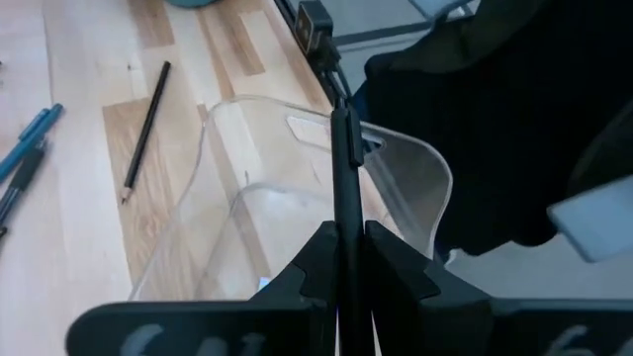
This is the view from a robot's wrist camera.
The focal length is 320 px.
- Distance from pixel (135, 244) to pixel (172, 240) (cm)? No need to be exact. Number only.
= 3
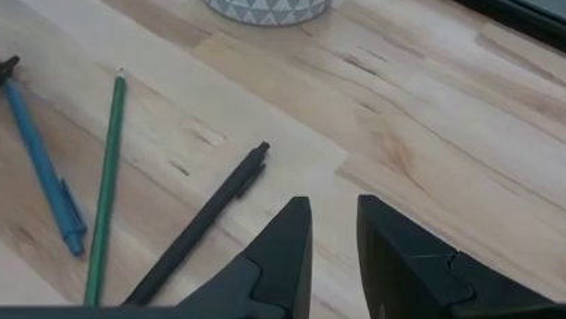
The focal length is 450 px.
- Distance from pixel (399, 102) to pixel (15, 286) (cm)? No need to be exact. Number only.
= 27
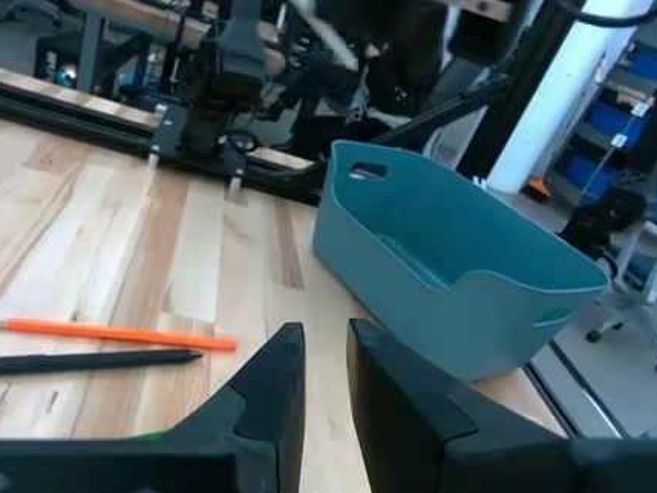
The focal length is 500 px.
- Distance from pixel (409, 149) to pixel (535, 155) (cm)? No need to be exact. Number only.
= 459
